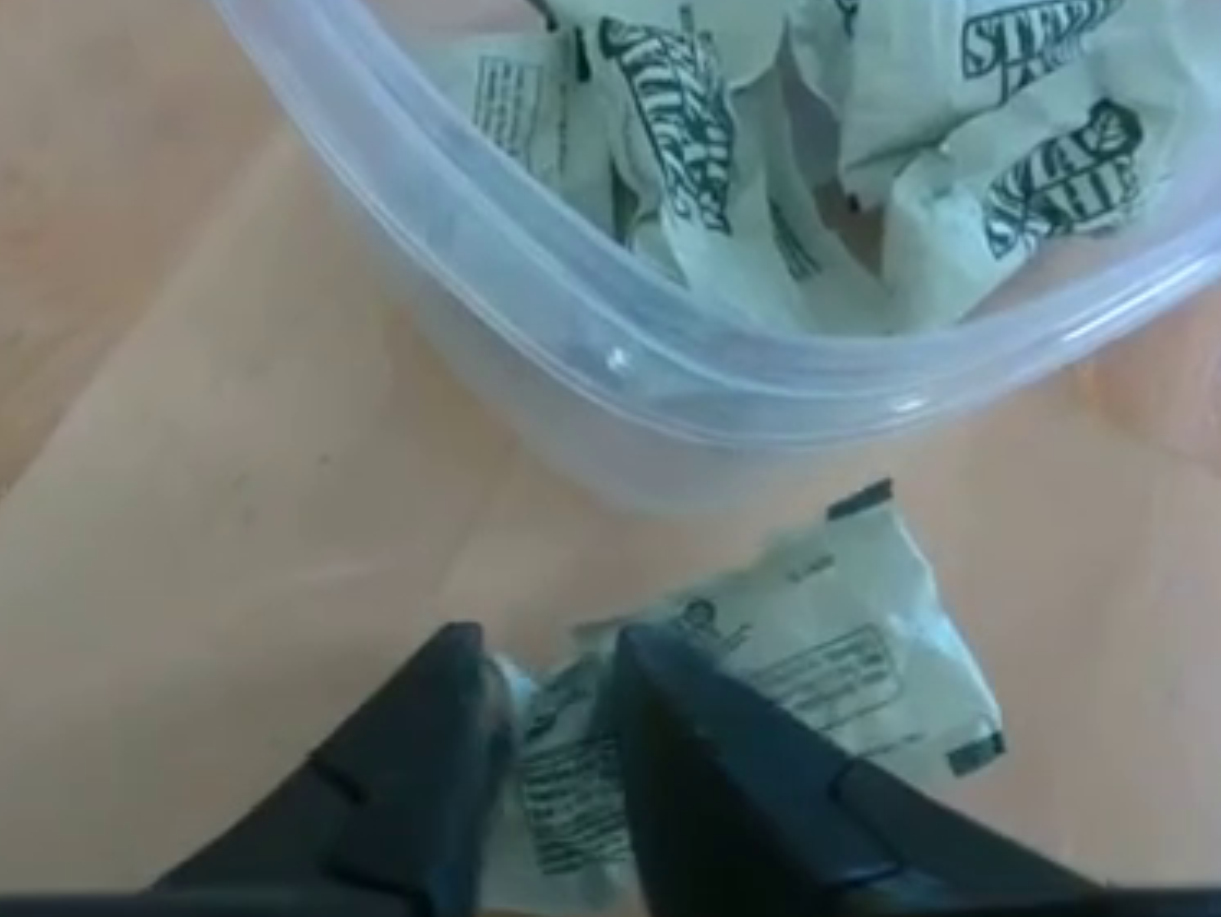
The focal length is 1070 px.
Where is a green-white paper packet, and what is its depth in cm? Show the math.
Pixel: (1055, 165)
Opposite edges: (1024, 94), (1112, 228)
Span in pixels = √((1112 − 1024)² + (228 − 94)²) = 160 px
Real span ≈ 2.0 cm
Distance from the camera = focal length × real span ÷ span in pixels = 1070 × 2.0 ÷ 160 = 13.4 cm
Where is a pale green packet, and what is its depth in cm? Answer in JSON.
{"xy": [977, 21], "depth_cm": 12.6}
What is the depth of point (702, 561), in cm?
11.9
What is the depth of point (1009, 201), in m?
0.123
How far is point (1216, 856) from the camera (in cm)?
11.2
